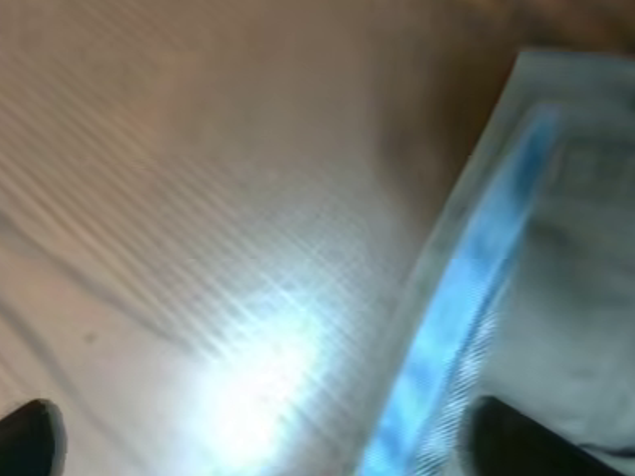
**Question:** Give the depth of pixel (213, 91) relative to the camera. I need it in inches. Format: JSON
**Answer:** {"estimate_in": 8.5}

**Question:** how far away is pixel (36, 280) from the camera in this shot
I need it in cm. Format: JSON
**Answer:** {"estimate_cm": 24.7}

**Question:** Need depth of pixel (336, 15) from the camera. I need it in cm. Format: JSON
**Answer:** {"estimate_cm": 20.2}

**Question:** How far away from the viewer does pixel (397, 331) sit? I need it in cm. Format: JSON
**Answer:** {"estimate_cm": 21.3}

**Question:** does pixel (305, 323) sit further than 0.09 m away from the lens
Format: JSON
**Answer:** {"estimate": true}

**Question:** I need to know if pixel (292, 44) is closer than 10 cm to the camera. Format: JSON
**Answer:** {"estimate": false}

